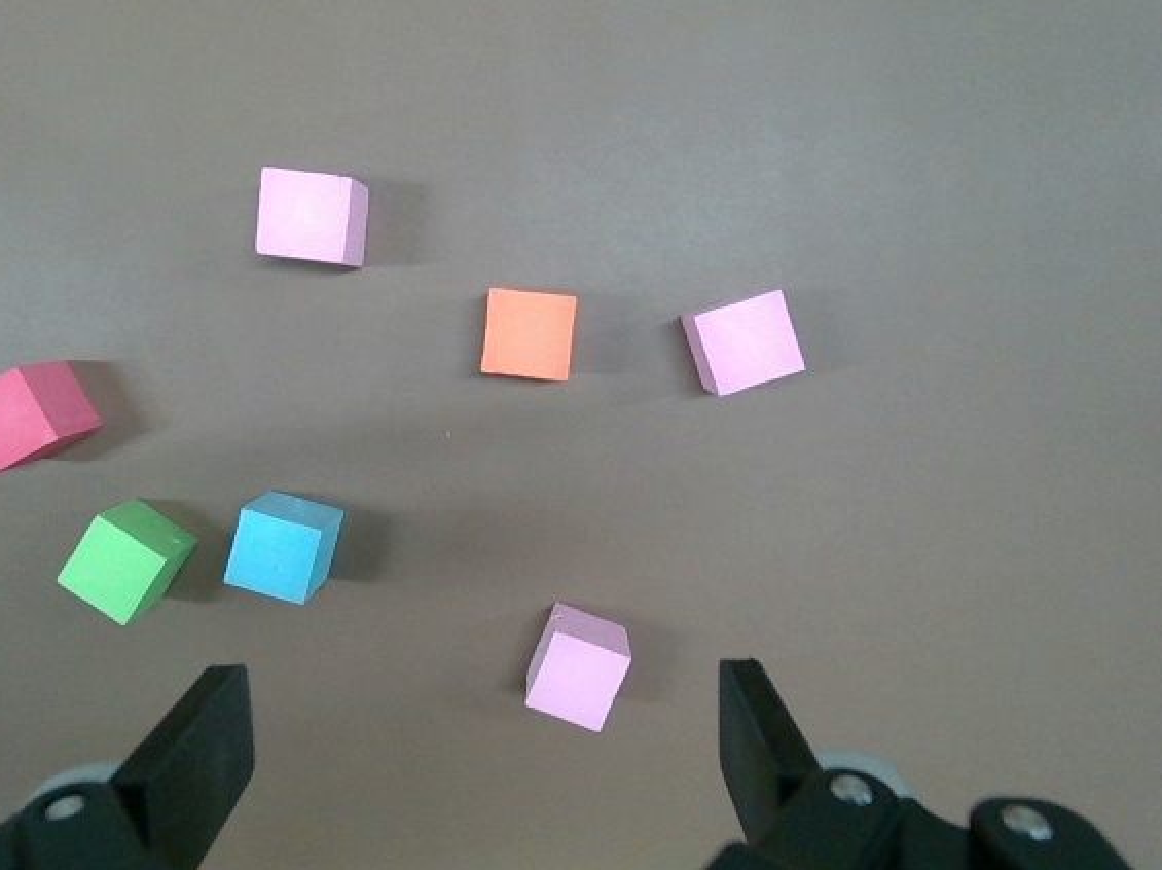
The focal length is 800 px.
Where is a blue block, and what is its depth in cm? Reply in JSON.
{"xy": [284, 537], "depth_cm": 57.1}
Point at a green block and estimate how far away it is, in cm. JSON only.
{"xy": [126, 562], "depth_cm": 57.8}
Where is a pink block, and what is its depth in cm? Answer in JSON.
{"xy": [583, 657], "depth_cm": 57.2}
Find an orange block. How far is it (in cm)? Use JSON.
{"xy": [527, 325], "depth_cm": 55.4}
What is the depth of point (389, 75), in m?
0.60
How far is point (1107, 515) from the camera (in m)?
0.61
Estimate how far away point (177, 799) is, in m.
0.12
